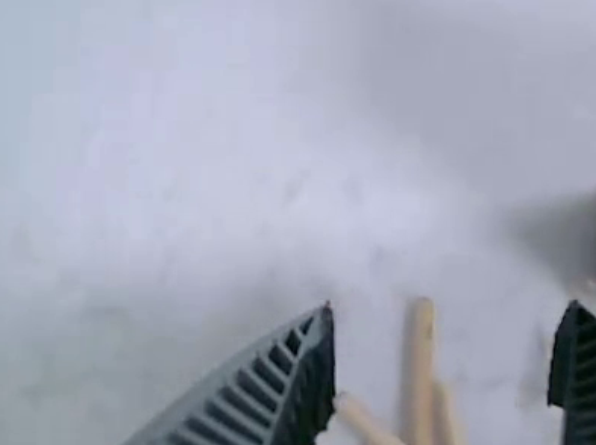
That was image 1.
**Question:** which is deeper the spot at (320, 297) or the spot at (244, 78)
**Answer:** spot at (244, 78)

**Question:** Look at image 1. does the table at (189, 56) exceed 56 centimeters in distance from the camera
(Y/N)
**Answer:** N.

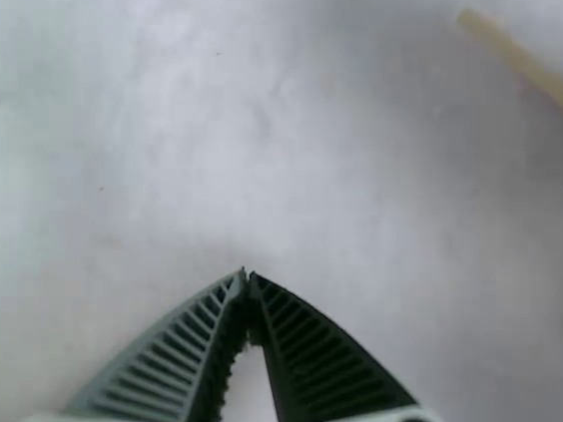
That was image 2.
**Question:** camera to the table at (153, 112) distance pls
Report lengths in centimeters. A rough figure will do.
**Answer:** 15

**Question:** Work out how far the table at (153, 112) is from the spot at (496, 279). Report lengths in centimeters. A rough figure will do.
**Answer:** 12

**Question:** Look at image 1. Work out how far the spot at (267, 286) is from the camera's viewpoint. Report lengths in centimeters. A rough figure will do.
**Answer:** 21

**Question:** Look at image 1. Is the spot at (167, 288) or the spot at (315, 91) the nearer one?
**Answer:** spot at (167, 288)

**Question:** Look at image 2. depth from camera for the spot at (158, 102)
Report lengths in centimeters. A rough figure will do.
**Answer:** 15

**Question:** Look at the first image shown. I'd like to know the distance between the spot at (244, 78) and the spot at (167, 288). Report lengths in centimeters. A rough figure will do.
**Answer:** 9

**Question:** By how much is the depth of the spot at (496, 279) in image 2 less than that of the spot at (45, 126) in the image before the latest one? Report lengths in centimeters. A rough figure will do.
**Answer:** 11

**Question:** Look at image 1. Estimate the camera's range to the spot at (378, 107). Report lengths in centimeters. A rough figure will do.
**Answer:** 25

